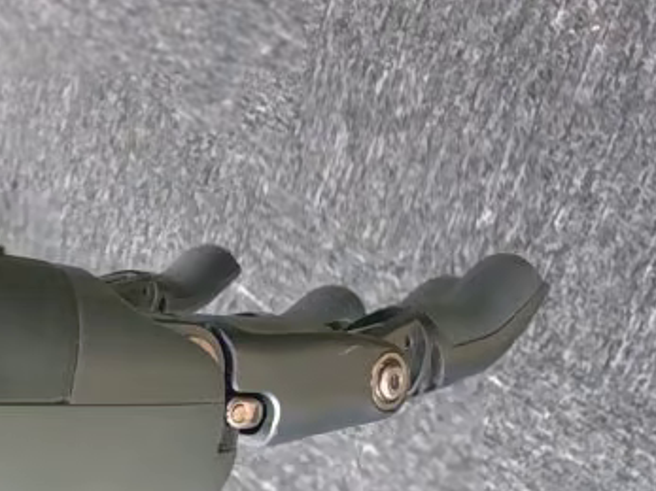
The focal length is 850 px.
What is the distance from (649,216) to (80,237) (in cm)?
38.6

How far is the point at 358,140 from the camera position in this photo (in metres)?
0.459

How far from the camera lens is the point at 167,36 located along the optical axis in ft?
1.709

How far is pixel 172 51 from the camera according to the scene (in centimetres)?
52.2

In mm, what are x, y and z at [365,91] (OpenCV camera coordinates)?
(20, -84, 452)

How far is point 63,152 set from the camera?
23.36 inches

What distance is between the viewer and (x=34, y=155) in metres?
0.612

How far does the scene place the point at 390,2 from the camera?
43.4cm

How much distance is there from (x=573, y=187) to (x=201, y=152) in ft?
0.761

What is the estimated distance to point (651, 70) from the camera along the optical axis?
0.370 meters

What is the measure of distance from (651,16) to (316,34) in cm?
17.9

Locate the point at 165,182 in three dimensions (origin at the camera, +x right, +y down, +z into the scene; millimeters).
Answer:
(-105, -42, 541)

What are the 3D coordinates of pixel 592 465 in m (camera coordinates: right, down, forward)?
(0.127, 0.105, 0.421)

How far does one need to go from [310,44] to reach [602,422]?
0.809ft

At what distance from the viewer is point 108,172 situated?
0.570 metres

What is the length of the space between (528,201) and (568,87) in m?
0.058

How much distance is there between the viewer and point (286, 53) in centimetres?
47.5

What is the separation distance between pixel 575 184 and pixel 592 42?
6.6cm
